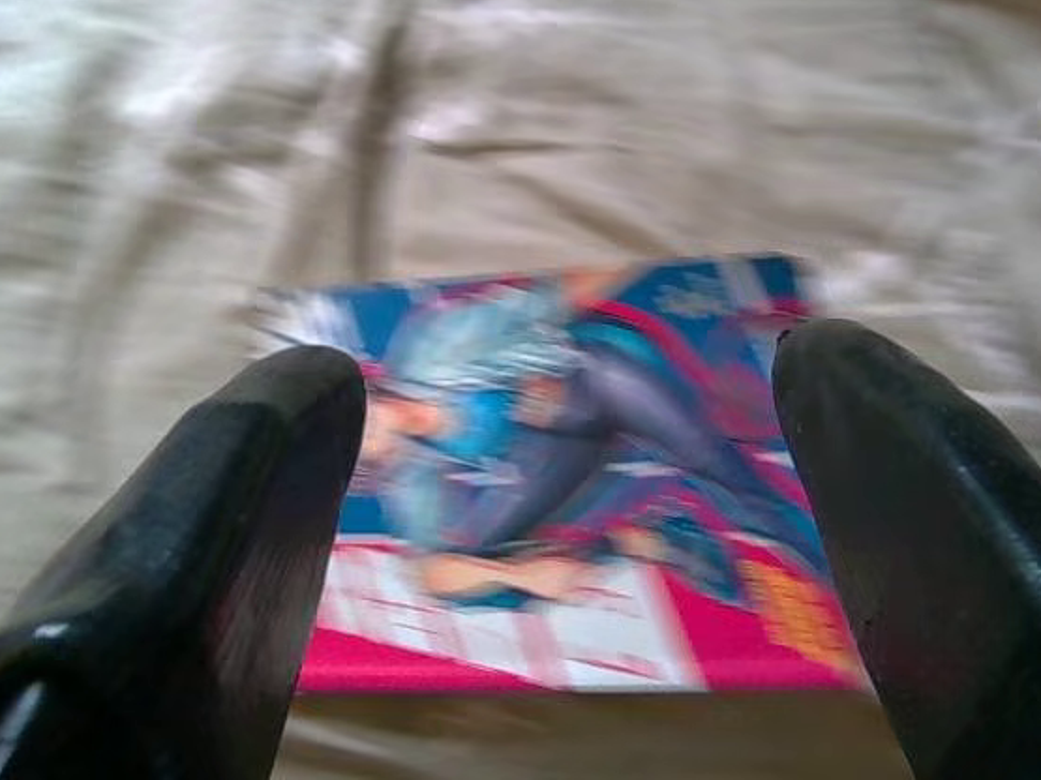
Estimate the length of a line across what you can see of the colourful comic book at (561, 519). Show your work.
Real span ≈ 14.6 cm
Edges: (544, 275), (574, 688)
Span in pixels = √((574 − 544)² + (688 − 275)²) = 414 px
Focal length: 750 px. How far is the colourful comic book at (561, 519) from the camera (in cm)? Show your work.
Distance = focal length × real span / span in pixels = 750 × 14.6 / 414 = 26.4 cm
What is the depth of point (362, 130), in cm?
32.1
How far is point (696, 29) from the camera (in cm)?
31.5
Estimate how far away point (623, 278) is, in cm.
28.0
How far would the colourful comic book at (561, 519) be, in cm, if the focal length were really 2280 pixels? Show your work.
Distance = focal length × real span / span in pixels = 2280 × 14.6 / 414 = 80.4 cm
